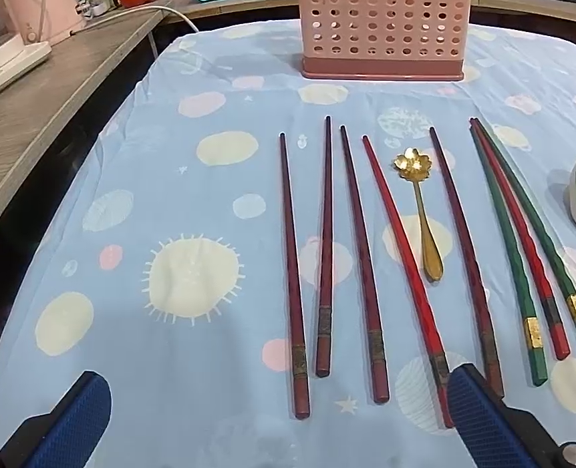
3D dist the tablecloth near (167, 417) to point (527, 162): 12.9 inches.
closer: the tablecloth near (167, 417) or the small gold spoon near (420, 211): The tablecloth.
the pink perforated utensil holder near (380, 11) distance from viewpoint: 14.3 inches.
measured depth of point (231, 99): 15.6 inches.
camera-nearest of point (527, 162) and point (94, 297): Point (94, 297).
